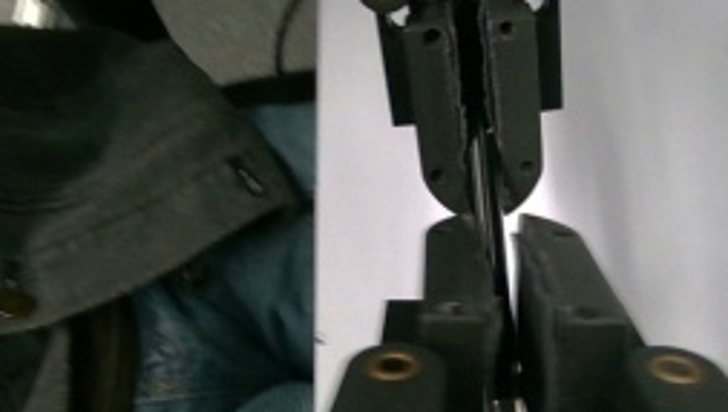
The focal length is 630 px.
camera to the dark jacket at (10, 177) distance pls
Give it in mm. Roughly 266 mm from the viewpoint.
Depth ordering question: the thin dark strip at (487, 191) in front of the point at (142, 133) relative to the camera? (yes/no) yes
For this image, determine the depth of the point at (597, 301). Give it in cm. Its depth is about 7.3 cm.
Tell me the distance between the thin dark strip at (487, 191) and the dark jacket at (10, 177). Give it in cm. My estimate is 23.1 cm.
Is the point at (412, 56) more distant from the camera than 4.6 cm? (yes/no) yes
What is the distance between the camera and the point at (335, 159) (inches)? 8.8 in from the camera.
